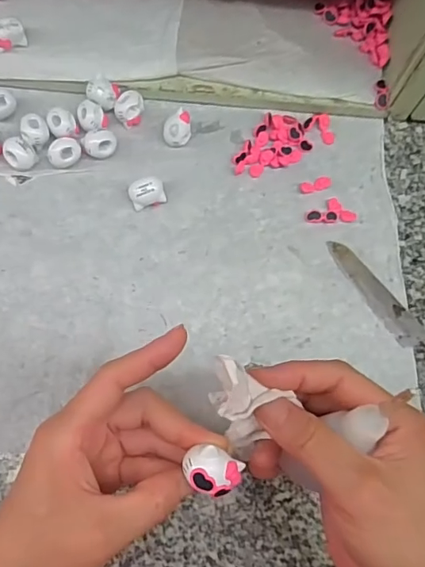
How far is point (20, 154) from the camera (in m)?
0.366
